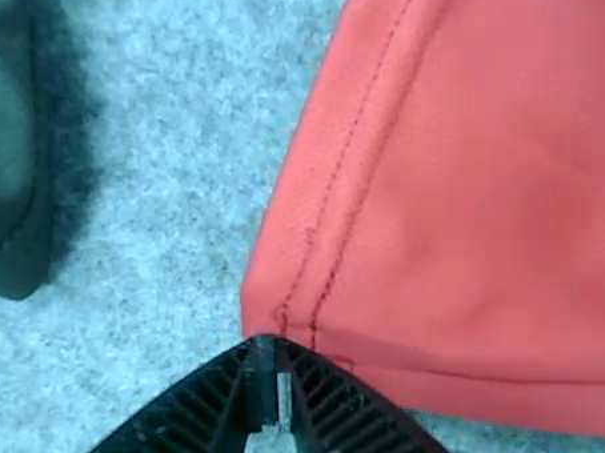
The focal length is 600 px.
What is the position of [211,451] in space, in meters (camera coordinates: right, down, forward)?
(-0.014, 0.034, 0.091)

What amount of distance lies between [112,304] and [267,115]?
0.050 metres

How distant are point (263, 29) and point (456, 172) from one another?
48mm

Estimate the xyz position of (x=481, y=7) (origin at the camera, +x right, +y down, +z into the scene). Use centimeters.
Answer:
(3.5, -4.3, 12.2)

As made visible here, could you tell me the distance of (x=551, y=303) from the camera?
0.410 ft

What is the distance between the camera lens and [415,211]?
0.405ft

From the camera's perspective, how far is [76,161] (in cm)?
12.2

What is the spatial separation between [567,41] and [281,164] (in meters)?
0.062

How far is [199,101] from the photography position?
0.123 m

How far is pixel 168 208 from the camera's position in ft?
0.405

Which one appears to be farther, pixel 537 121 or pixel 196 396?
pixel 537 121

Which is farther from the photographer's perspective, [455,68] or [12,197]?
[455,68]

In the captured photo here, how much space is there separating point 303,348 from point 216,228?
1.20 inches

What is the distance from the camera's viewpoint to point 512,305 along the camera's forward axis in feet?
0.409

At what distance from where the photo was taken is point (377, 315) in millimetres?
124

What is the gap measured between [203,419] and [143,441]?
0.43 inches

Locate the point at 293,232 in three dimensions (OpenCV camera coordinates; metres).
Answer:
(-0.002, 0.001, 0.123)

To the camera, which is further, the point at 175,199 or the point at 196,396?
the point at 175,199

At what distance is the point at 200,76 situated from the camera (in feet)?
0.402

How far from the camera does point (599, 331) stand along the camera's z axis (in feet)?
0.409

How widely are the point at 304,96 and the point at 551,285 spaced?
0.064m
